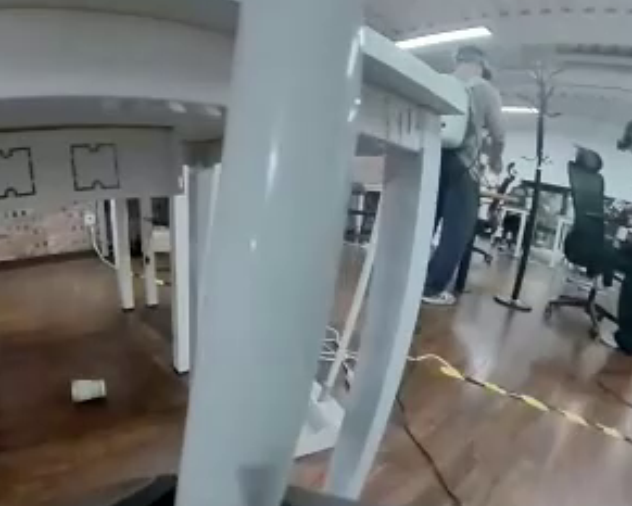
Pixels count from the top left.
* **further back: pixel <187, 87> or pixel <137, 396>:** pixel <137, 396>
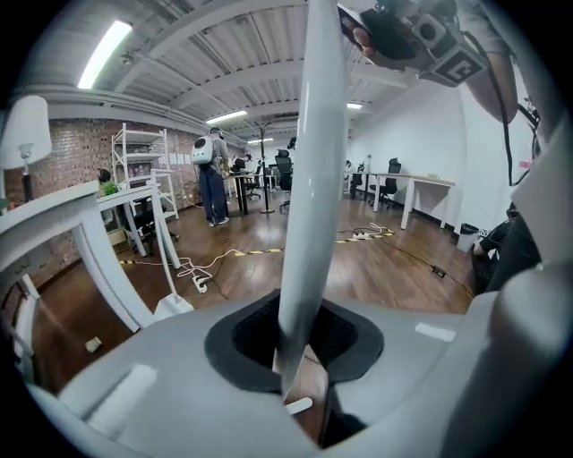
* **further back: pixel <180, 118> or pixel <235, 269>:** pixel <180, 118>
